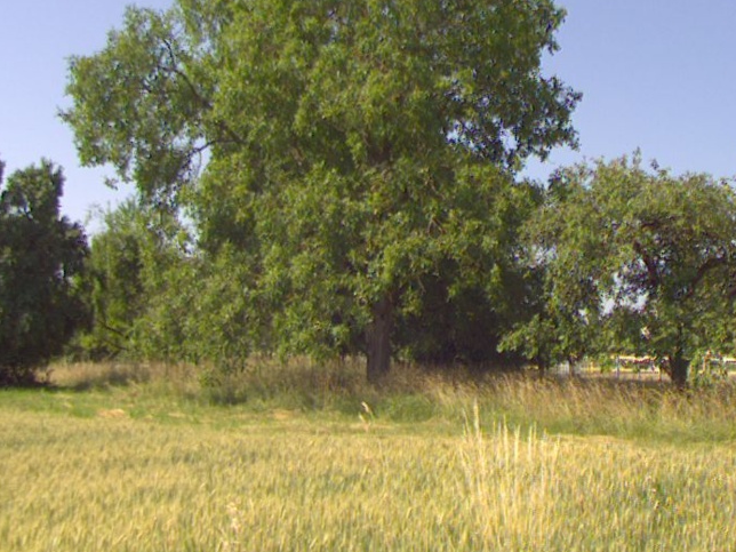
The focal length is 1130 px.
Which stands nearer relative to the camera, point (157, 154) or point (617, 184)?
point (617, 184)

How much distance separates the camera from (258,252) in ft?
102

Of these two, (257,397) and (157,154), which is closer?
(257,397)

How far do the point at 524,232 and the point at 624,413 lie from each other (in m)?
5.58

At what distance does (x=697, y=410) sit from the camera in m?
21.9

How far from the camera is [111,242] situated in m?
46.5

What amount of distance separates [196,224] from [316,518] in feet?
77.9

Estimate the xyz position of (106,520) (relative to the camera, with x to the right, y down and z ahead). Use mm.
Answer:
(-1470, 1322, 6329)

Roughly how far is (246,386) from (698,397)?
11607 millimetres

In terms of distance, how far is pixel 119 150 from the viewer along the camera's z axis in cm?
3561

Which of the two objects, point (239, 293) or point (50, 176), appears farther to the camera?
point (50, 176)

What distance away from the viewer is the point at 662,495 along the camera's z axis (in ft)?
25.3

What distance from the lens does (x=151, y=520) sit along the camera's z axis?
20.7ft

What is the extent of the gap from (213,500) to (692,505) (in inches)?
122

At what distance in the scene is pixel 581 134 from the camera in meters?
33.4

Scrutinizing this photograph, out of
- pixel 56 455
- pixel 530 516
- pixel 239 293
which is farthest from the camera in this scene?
pixel 239 293

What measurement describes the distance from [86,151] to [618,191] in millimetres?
15990

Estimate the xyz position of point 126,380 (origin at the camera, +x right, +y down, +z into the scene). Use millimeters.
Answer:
(-7194, 3003, 33721)

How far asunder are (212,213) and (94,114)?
5.42 meters

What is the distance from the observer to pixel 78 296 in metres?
38.8

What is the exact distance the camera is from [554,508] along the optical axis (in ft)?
23.3

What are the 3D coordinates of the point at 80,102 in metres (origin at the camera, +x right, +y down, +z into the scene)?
(-7.84, -4.52, 31.34)

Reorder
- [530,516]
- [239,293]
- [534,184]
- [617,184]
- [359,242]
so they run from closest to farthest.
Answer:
[530,516] → [617,184] → [239,293] → [534,184] → [359,242]
